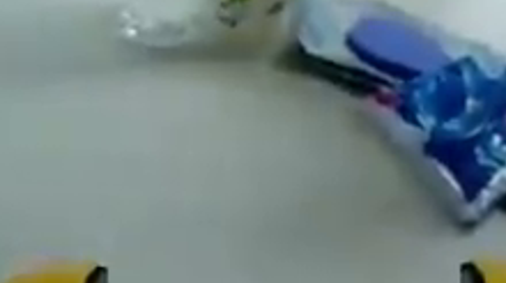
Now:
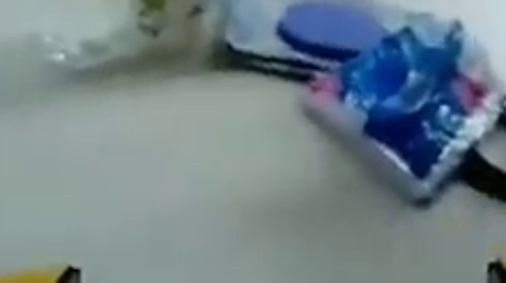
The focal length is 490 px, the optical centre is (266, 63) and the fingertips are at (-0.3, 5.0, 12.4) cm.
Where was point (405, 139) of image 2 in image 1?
[460, 163]
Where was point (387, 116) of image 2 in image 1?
[446, 138]
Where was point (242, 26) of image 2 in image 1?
[314, 31]
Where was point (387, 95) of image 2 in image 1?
[447, 118]
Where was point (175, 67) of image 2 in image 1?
[247, 61]
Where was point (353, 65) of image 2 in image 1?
[414, 84]
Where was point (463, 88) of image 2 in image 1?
out of view
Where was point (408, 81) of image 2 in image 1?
[466, 108]
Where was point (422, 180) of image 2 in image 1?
[470, 204]
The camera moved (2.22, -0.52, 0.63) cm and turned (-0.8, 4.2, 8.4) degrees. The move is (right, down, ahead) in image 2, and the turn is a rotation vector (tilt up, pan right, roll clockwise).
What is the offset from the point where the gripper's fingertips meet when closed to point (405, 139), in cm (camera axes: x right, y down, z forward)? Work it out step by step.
Match in image 1: (460, 163)
Lens distortion: too large to triangulate
Estimated depth: about 28.6 cm
Right of the camera: about 8.4 cm
Down from the camera: about 4.6 cm
Offset = (right, down, depth) - fingertips = (8.4, 4.6, 28.6) - (-0.3, 5.0, 12.4) = (8.7, -0.4, 16.2) cm
Would closing now pinch that exact spot? no
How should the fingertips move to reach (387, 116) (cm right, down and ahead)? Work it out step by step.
Match in image 1: (446, 138)
Lens distortion: too large to triangulate
Estimated depth: about 28.6 cm
Right of the camera: about 7.2 cm
Down from the camera: about 3.2 cm
Offset = (right, down, depth) - fingertips = (7.2, 3.2, 28.6) - (-0.3, 5.0, 12.4) = (7.5, -1.8, 16.2) cm
Would closing now pinch that exact spot? no
